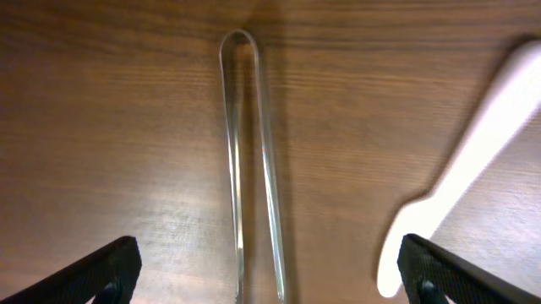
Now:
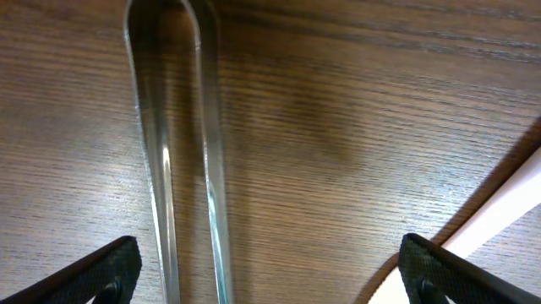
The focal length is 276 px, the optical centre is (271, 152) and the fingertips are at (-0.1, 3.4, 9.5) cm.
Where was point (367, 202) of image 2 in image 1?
[373, 159]
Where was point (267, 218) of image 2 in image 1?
[303, 176]
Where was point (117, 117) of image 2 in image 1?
[208, 111]
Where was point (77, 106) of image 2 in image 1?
[185, 106]
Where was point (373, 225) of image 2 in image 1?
[380, 177]
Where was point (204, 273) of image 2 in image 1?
[261, 224]
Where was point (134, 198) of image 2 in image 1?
[215, 165]
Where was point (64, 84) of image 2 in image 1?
[179, 93]
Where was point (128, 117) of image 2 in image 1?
[214, 110]
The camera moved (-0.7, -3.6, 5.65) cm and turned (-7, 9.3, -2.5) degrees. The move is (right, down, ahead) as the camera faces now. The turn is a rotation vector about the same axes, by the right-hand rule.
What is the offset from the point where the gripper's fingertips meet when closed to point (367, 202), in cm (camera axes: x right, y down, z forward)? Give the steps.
Match in image 1: (373, 159)
Lens distortion: small
Corrected for the turn = (373, 159) rotated by (7, -9.3, 2.5) degrees = (325, 129)
Disparity in y = 129 − 202 = -73 px
Pixels from centre = 129 − 152 = -23 px
Depth = (focal length × move down − pixels from centre × move ahead) / disparity = (276 × (-3.6) − (-23) × 5.65) / (-73) = (-993.6 − (-129.95)) / (-73) = -863.65 / (-73) = 11.8 cm
Right of the camera = (x − centre x) × depth / focal length = (367 − 271) × 11.8 / 276 = 4.1 cm
Down from the camera = (y − centre y) × depth / focal length = (202 − 152) × 11.8 / 276 = 2.1 cm
Offset = (right, down, depth) − fingertips = (4.1, 2.1, 11.8) − (-0.1, 3.4, 9.5) = (4.2, -1.3, 2.3) cm
Between the fingers? no
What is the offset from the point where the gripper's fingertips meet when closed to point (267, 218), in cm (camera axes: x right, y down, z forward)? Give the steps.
Match in image 1: (303, 176)
Lens distortion: small
Corrected for the turn = (303, 176) rotated by (7, -9.3, 2.5) degrees = (258, 142)
Disparity in y = 142 − 218 = -76 px
Pixels from centre = 142 − 152 = -10 px
Depth = (focal length × move down − pixels from centre × move ahead) / disparity = (276 × (-3.6) − (-10) × 5.65) / (-76) = (-993.6 − (-56.5)) / (-76) = -937.1 / (-76) = 12.3 cm
Right of the camera = (x − centre x) × depth / focal length = (267 − 271) × 12.3 / 276 = -0.2 cm
Down from the camera = (y − centre y) × depth / focal length = (218 − 152) × 12.3 / 276 = 2.9 cm
Offset = (right, down, depth) − fingertips = (-0.2, 2.9, 12.3) − (-0.1, 3.4, 9.5) = (-0.1, -0.5, 2.8) cm
Between the fingers? no
